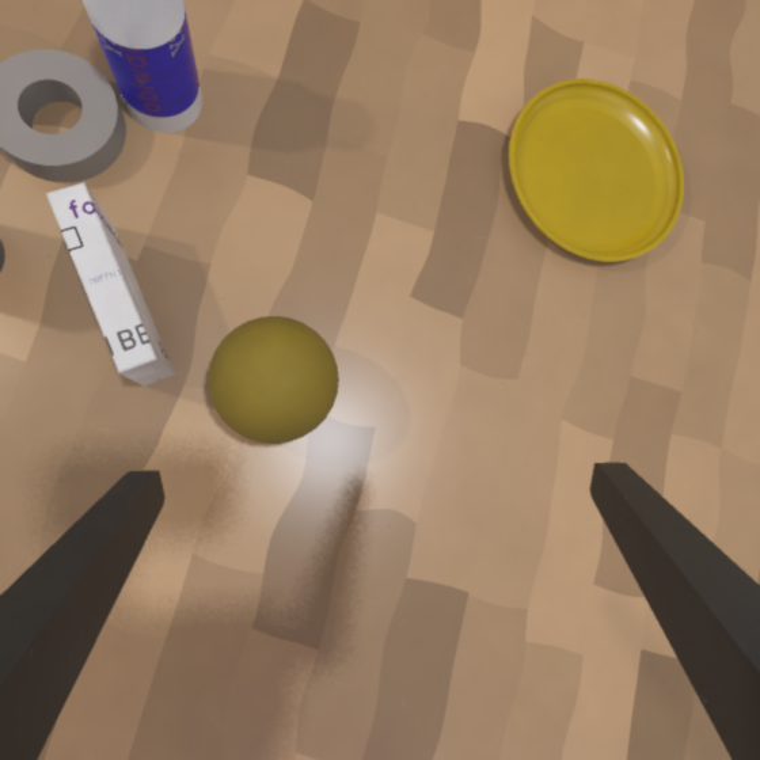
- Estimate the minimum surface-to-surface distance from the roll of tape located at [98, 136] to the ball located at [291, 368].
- 12.6 cm
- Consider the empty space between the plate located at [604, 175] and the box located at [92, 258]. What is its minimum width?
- 23.8 cm
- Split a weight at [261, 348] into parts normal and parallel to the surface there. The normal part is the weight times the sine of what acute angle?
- 67 degrees
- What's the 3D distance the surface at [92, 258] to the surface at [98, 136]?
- 8.8 cm
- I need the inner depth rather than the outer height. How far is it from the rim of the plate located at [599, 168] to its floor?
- 1.0 cm
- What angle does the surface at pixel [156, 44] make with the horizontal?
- 89 degrees
